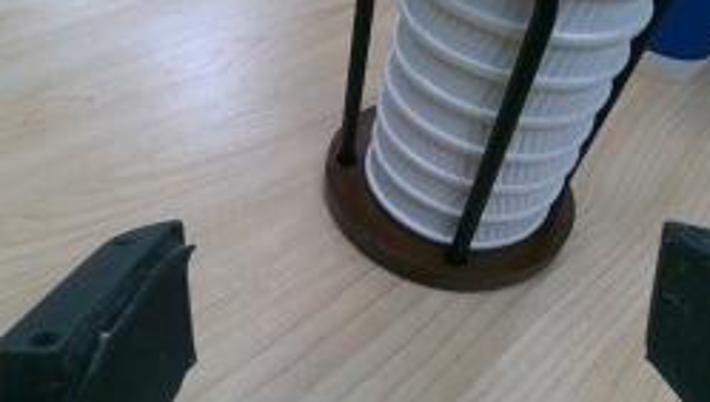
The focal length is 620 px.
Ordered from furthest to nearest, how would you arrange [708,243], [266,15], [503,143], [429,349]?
1. [266,15]
2. [429,349]
3. [503,143]
4. [708,243]

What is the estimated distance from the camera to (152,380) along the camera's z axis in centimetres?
8.2

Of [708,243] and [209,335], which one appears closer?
[708,243]

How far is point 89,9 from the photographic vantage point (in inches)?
12.99

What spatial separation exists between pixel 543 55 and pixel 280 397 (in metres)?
0.127

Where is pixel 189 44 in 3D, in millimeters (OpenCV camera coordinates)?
(-85, -81, 321)

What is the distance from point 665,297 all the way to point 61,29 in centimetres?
31.2

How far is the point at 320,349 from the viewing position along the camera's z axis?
207 millimetres

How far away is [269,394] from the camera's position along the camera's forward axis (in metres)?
0.193

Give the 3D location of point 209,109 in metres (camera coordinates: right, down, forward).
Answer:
(-0.067, -0.042, 0.286)

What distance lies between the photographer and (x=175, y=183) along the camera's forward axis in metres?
0.250

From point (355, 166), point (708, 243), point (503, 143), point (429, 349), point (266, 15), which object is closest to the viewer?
point (708, 243)

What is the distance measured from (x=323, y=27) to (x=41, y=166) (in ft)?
0.571

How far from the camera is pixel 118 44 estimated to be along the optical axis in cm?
31.1

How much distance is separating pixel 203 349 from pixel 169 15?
0.684ft

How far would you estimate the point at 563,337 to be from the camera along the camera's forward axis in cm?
22.5

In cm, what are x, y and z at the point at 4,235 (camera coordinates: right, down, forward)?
(-12.6, 1.2, 21.9)

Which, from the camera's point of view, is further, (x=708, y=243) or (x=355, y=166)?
(x=355, y=166)

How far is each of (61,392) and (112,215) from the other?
183 millimetres

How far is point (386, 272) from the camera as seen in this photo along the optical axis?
234 millimetres

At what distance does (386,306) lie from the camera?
223 mm

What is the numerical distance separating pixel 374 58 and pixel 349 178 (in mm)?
110

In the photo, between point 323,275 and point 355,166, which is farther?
point 355,166
